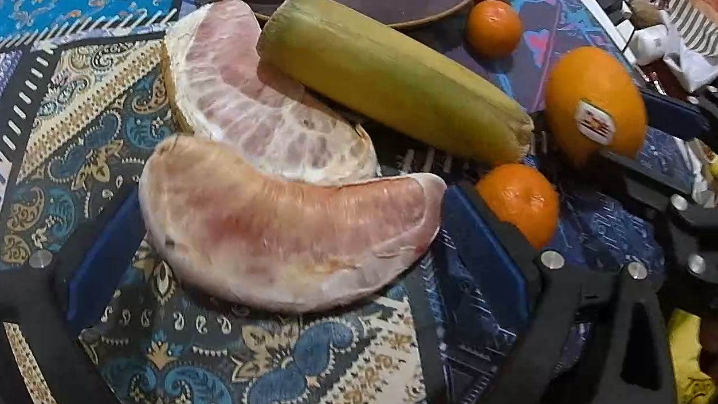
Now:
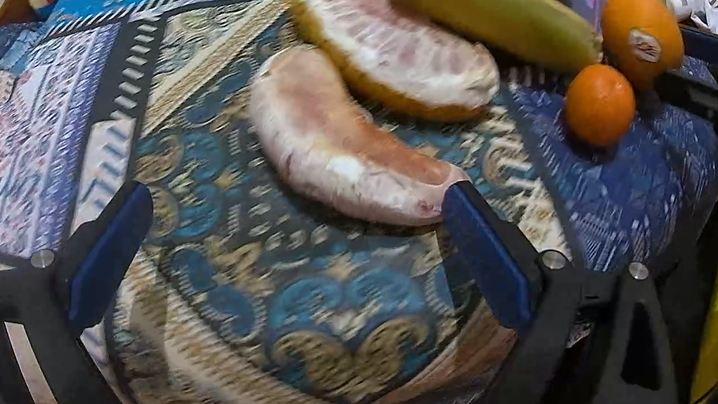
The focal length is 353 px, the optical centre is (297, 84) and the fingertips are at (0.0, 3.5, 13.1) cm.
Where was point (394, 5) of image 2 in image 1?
[261, 70]
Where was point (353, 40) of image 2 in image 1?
[202, 114]
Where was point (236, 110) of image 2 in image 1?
[95, 170]
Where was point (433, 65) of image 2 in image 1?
[289, 153]
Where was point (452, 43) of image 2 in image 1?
[324, 124]
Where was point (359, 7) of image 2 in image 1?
[221, 71]
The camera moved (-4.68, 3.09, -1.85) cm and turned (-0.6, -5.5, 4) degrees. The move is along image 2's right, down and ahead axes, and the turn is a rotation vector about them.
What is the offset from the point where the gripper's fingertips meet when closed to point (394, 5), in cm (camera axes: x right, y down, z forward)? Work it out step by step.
Same point in image 1: (261, 70)
Lens distortion: small
Without the rotation = (261, 70) rotated by (0.6, 5.5, -4) degrees = (294, 68)
Shift in x = 294 - 394 = -100 px
Pixels from centre = 294 - 297 = -3 px
Depth = (focal length * move right - pixels from centre * move ahead) / shift = (353 * (-4.68) - (-3) * (-1.85)) / (-100) = (-1652.04 - 5.55) / (-100) = -1657.59 / (-100) = 16.6 cm
Right of the camera ≈ 4.8 cm
Down from the camera ≈ -3.9 cm
Offset = (right, down, depth) - fingertips = (4.8, -3.9, 16.6) - (0.0, 3.5, 13.1) = (4.8, -7.4, 3.5) cm
Would closing now pinch that exact spot? no
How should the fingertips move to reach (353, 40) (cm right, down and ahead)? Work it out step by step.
Same point in image 1: (202, 114)
Lens distortion: small
Without the rotation = (202, 114) rotated by (0.6, 5.5, -4) degrees = (240, 115)
Shift in x = 240 - 353 = -113 px
Pixels from centre = 240 - 297 = -57 px
Depth = (focal length * move right - pixels from centre * move ahead) / shift = (353 * (-4.68) - (-57) * (-1.85)) / (-113) = (-1652.04 - 105.45) / (-113) = -1757.49 / (-113) = 15.6 cm
Right of the camera = (x - centre x) * depth / focal length = (353 - 297) * 15.6 / 353 = 2.5 cm
Down from the camera = (y - centre y) * depth / focal length = (40 - 84) * 15.6 / 353 = -1.9 cm
Offset = (right, down, depth) - fingertips = (2.5, -1.9, 15.6) - (0.0, 3.5, 13.1) = (2.5, -5.4, 2.5) cm
Would closing now pinch that exact spot? no
